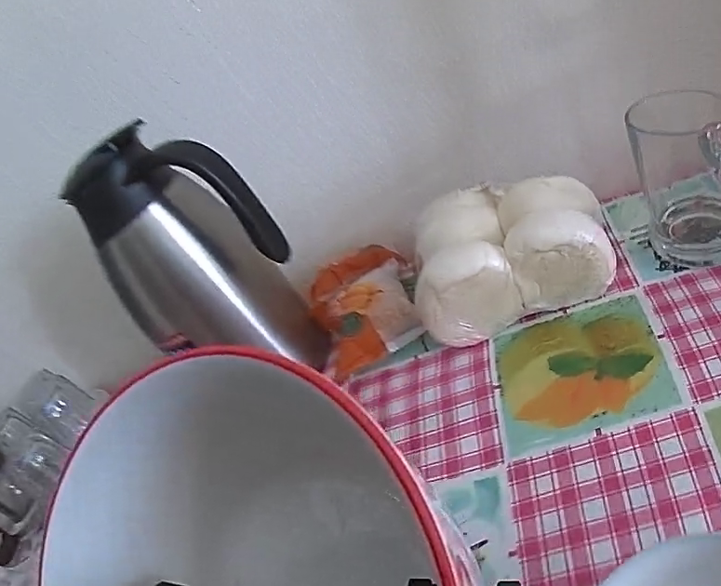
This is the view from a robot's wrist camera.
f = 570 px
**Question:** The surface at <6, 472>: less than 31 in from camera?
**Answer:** Yes.

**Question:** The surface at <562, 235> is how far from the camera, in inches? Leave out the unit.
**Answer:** 14.7

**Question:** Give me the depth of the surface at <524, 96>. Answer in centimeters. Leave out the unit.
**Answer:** 49.2

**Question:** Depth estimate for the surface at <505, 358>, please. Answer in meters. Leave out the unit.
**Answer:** 0.401

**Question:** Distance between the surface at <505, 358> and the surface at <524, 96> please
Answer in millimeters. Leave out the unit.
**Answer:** 253

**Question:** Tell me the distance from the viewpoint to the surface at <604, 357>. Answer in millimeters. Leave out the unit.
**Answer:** 354

